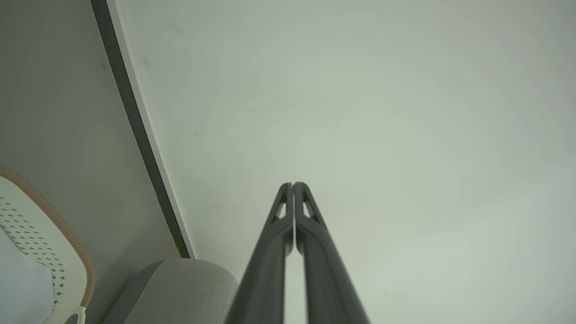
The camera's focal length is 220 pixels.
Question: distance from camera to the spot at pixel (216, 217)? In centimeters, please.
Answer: Approx. 83.1 centimeters.

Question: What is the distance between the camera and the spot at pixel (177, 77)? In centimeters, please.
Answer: Approx. 58.0 centimeters.

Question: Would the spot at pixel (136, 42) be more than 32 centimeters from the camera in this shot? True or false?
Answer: True.

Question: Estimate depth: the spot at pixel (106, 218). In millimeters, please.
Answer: Approx. 574 millimeters.

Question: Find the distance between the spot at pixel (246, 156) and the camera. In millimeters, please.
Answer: Approx. 695 millimeters.

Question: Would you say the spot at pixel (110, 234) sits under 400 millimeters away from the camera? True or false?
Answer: False.

